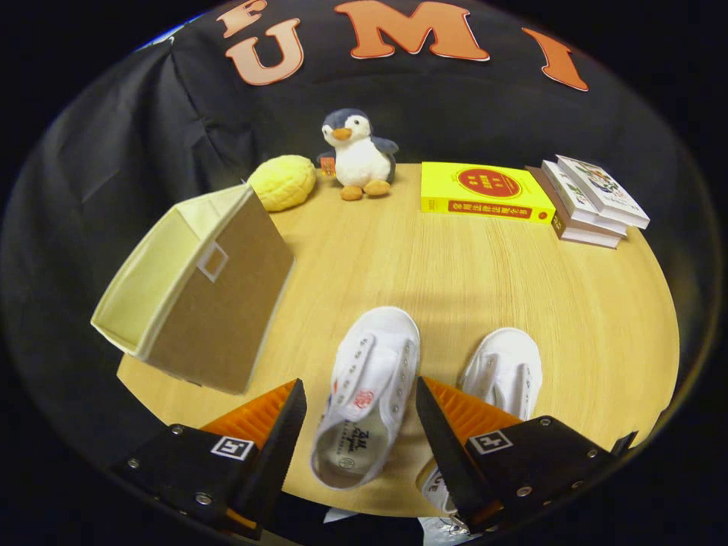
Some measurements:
Input: Measure the table seen at (469, 280) to the surface at (430, 393), straight line. Use inches.
Output: Looks like 9.4 in.
Input: Nearer to camera: the box seen at (204, 292), or the tabletop seen at (439, 265)?
Output: Pretty sure it's the box.
Input: nearer the camera? the penguin seen at (356, 155) or the table seen at (469, 280)
Output: The table is nearer.
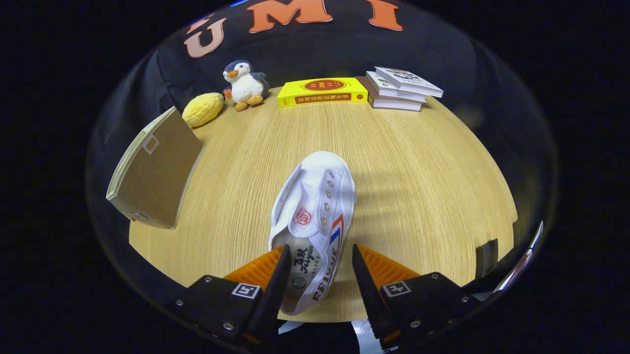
Input: Measure the penguin toy seen at (244, 84) to the yellow book seen at (322, 91), straight line. Use inches.
Output: Looks like 10.3 in.
Input: Nearer to camera: the wooden counter seen at (418, 177), or the white shoe seen at (315, 221)?
Output: Pretty sure it's the white shoe.
Input: nearer the camera? the surface at (252, 252) or the yellow book seen at (322, 91)
Output: The surface at (252, 252) is nearer.
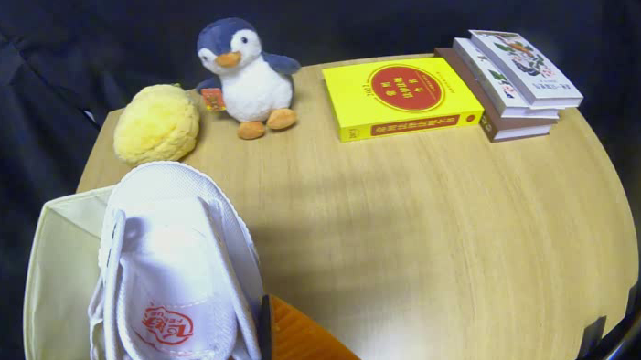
Input: Measure the white shoe seen at (179, 267) to the yellow book seen at (399, 98), straight line. Use inches.
Output: Looks like 18.0 in.
Input: Nearer to camera: the white shoe seen at (179, 267), or the yellow book seen at (399, 98)?
Output: Pretty sure it's the white shoe.
Input: nearer the camera? the plush penguin seen at (248, 77) or the surface at (266, 19)
Output: The plush penguin seen at (248, 77) is nearer.
